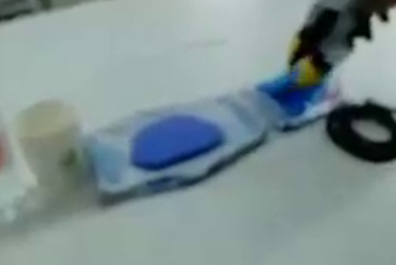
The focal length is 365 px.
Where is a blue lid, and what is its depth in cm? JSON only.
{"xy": [174, 144], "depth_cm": 40.4}
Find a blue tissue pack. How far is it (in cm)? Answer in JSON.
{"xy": [282, 94], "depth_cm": 47.2}
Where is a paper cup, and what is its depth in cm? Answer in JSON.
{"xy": [50, 140], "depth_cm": 31.3}
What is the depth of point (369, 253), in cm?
27.6
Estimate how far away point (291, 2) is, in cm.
103.3
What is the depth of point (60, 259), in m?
0.29
